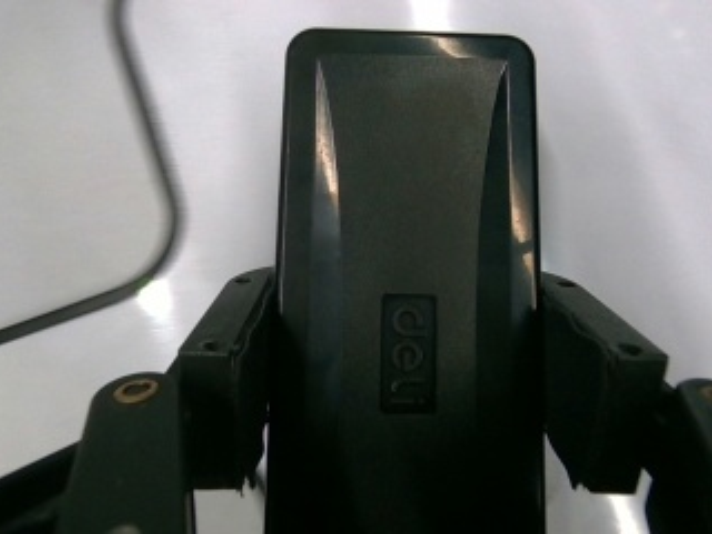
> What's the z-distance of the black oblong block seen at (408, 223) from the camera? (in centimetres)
8.0cm
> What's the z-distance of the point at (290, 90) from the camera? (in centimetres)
8.5cm
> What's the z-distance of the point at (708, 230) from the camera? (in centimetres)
12.4cm
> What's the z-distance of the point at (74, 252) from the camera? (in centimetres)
11.9cm
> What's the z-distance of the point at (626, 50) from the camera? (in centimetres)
12.9cm
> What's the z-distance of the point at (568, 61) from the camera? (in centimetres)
12.8cm
